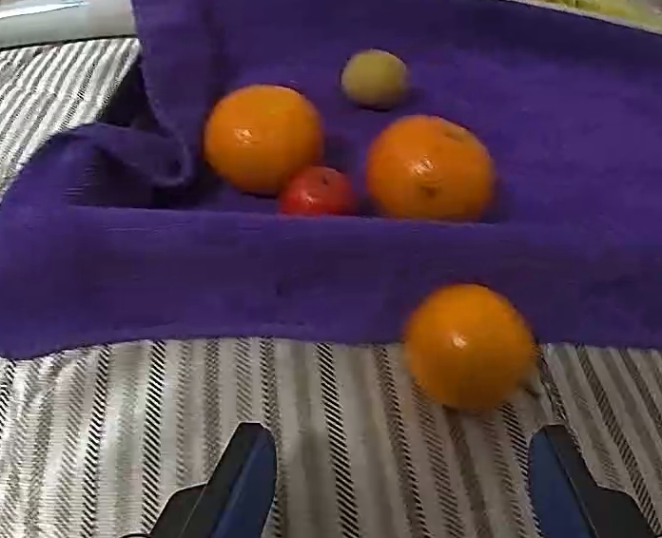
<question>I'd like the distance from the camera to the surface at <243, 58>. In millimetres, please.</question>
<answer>Estimated at 276 millimetres.</answer>
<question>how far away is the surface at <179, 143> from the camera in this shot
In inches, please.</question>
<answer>The surface at <179, 143> sits about 7.7 inches away.</answer>
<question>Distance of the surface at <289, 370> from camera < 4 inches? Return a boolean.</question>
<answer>False</answer>
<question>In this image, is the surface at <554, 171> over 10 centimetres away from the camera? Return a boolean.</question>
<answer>True</answer>
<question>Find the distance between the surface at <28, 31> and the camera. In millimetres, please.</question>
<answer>The surface at <28, 31> sits about 299 millimetres away.</answer>
